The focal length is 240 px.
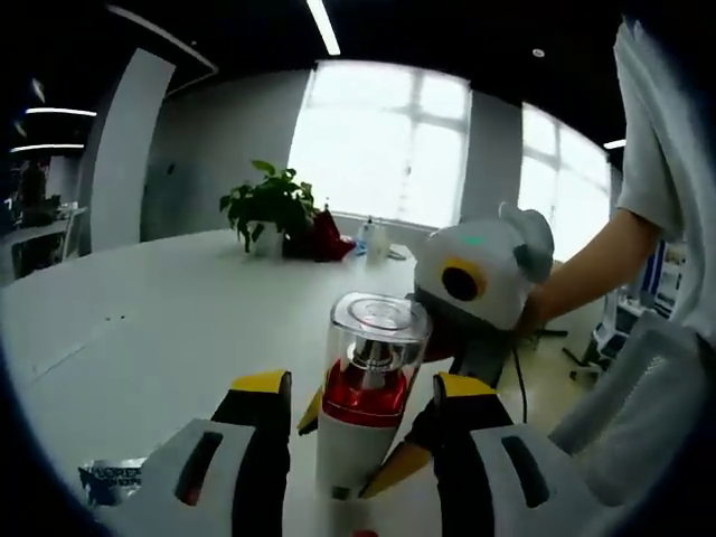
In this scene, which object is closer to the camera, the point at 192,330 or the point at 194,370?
the point at 194,370

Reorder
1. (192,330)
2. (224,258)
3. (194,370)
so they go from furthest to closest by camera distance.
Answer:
1. (224,258)
2. (192,330)
3. (194,370)

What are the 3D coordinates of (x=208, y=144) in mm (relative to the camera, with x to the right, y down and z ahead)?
(-1884, -1513, 2156)

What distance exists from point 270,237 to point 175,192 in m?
2.758

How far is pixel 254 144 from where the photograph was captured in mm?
2163

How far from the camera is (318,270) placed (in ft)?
2.463

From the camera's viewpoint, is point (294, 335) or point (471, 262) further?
point (294, 335)

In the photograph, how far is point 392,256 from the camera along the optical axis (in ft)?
3.911

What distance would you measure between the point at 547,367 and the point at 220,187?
392.8 cm

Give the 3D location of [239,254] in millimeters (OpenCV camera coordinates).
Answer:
(-444, -52, 776)

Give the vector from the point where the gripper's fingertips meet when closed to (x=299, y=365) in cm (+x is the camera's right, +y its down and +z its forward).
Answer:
(-8.2, 7.7, 16.4)

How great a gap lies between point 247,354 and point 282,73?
3047mm

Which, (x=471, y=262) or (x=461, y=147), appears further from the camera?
(x=461, y=147)

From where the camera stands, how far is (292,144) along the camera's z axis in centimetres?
217.9

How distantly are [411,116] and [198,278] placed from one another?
2.395m

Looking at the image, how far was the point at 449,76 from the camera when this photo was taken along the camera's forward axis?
6.142 feet

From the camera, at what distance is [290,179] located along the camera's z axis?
36.49 inches

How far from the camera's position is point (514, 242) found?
0.386 ft

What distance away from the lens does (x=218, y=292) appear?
0.442 meters

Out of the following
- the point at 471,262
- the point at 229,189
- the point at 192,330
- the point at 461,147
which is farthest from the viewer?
the point at 229,189

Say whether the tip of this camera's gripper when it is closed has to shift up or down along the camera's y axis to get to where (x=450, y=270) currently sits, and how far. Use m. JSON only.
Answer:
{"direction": "up", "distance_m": 0.050}

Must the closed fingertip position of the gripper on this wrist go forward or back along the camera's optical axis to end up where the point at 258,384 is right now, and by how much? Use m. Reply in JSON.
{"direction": "back", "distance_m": 0.036}

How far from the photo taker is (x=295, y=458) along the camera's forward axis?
0.152 m

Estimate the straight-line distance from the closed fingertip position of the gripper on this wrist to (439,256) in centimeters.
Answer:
7.4

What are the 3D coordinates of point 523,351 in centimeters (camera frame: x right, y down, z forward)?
(160.5, 83.2, 187.8)

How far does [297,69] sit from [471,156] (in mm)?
2201

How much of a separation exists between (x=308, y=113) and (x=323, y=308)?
2450mm
